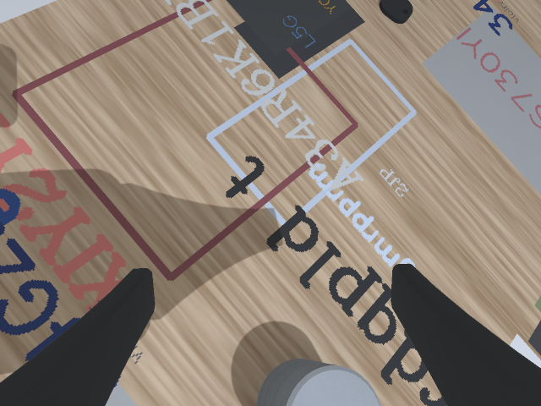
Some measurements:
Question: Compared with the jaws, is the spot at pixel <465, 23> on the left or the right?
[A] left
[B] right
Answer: [B]

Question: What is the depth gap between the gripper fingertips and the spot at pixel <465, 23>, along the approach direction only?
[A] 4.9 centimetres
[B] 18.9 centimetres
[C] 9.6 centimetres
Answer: [B]

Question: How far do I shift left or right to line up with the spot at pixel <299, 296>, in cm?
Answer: right 1.3 centimetres

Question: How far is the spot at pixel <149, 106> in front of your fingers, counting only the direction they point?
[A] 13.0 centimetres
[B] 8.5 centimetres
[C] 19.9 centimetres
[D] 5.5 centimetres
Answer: [B]

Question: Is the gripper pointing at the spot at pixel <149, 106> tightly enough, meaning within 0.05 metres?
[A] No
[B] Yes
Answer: [A]

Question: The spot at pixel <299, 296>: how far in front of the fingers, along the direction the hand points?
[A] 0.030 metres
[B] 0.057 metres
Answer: [B]

